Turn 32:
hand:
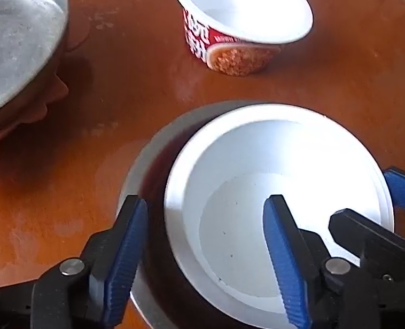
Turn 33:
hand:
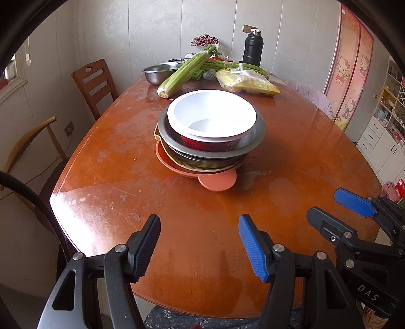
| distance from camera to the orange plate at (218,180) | 0.180 m |
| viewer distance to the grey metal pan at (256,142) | 0.172 m |
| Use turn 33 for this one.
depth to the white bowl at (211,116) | 0.225 m |
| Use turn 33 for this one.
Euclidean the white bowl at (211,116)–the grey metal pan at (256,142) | 0.088 m |
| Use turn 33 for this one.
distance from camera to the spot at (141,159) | 0.236 m |
